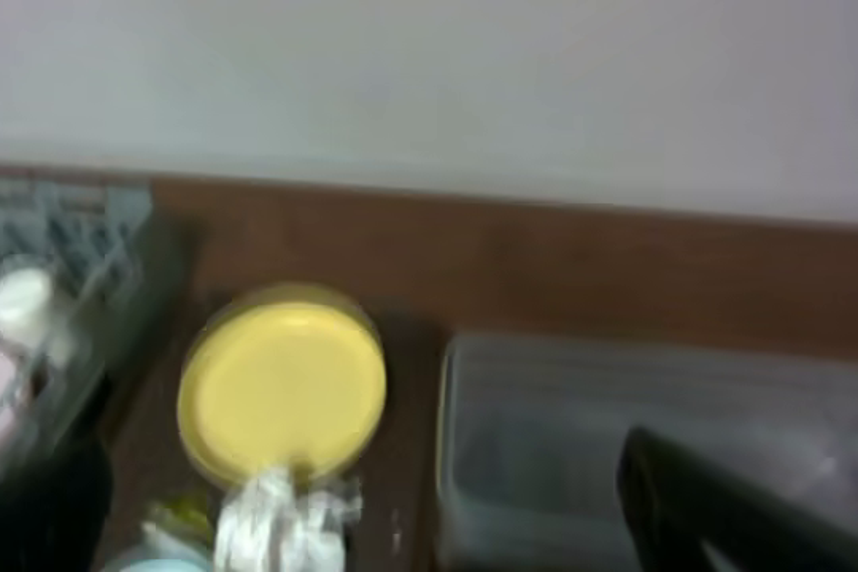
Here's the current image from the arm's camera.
[request] Would a 0.4 metres advance of the TCP along its approach vector fall short of the yellow plate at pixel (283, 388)? (Y/N)
[reply] N.
[request] teleop check: sideways distance from claw to the yellow plate? Measure in metres.
[reply] Left: 0.067 metres.
